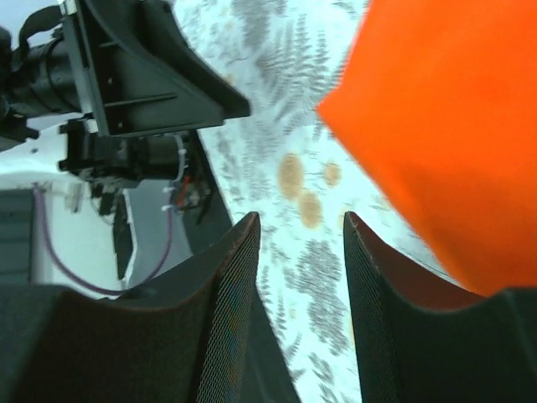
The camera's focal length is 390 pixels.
How far is the orange cloth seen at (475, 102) laterally from where the fingertips are? (in centimeters) A rough figure will do.
right 7 cm
How far should I advance the hand so its fingertips are level with the orange cloth? (in centimeters) A rough figure will do.
5 cm
